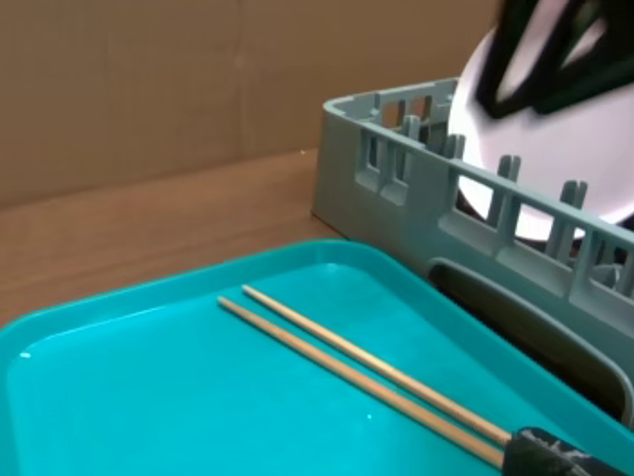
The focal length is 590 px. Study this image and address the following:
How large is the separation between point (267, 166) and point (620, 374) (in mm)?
417

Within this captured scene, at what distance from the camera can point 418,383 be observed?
0.35 metres

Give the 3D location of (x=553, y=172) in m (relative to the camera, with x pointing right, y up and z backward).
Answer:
(0.172, 0.048, -0.462)

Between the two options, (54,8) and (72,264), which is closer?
(72,264)

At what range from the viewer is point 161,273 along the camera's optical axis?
18.02 inches

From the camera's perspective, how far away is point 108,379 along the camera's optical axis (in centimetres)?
34.5

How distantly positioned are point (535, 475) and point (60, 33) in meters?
0.55

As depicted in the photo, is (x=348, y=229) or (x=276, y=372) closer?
(x=276, y=372)

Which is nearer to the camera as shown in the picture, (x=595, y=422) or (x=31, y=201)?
(x=595, y=422)

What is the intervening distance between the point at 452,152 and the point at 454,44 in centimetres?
37.7

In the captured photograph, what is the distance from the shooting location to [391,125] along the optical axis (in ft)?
1.92

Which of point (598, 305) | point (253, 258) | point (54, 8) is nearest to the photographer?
point (598, 305)

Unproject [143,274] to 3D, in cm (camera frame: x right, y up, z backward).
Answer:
(-13.9, -3.0, -45.4)

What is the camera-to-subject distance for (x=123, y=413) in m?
0.32

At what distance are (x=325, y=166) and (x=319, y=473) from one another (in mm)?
297

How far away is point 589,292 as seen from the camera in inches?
13.95

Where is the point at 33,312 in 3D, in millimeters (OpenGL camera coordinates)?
(-191, -51, -370)

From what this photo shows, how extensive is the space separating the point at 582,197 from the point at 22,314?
1.276 feet

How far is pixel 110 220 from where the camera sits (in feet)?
1.75

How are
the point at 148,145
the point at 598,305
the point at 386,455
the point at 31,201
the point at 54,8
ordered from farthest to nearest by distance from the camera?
the point at 148,145
the point at 31,201
the point at 54,8
the point at 598,305
the point at 386,455

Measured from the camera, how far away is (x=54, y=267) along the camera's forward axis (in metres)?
0.46

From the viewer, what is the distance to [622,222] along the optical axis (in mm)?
412

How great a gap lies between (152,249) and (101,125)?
16.9cm
